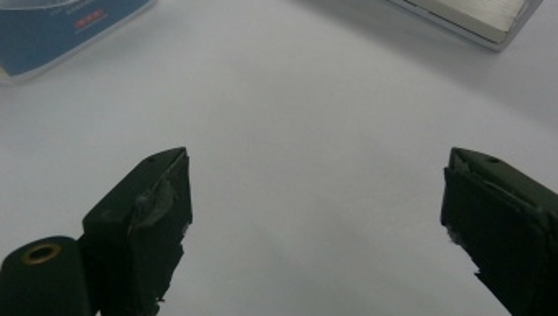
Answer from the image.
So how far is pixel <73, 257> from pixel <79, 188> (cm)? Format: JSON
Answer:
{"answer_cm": 13.1}
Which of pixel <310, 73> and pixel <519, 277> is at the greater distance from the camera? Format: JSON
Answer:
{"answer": "pixel <310, 73>"}
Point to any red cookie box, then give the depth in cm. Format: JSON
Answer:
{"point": null, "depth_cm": null}
